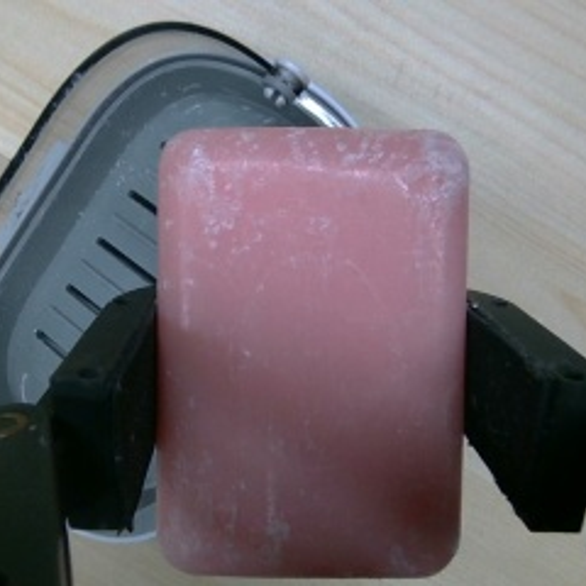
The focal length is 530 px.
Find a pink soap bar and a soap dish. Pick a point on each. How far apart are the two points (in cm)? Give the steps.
Pink soap bar: at (313, 286), depth: about 8.3 cm
Soap dish: at (50, 211), depth: about 14.6 cm
Difference across the image: about 7.0 cm
Depth difference = 14.6 - 8.3 = 6.3 cm
Total distance = sqrt(difference across the image^2 + depth difference^2) = sqrt(7.0^2 + 6.3^2) = 9.4 cm
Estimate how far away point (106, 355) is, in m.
0.075
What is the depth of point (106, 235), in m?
0.152
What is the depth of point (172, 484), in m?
0.087
